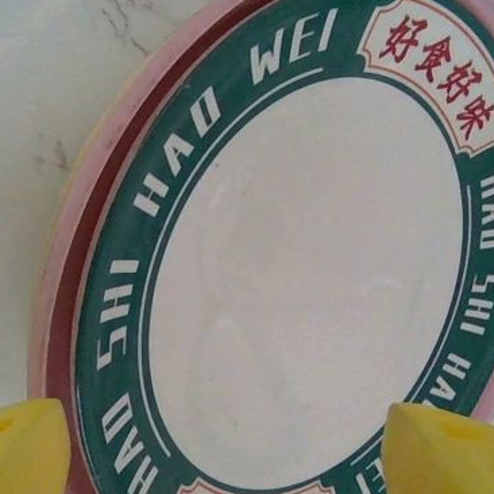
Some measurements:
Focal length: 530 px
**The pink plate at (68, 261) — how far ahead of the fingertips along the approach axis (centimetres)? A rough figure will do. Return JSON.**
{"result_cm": 2}

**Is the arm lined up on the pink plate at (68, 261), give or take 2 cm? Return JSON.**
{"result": false}

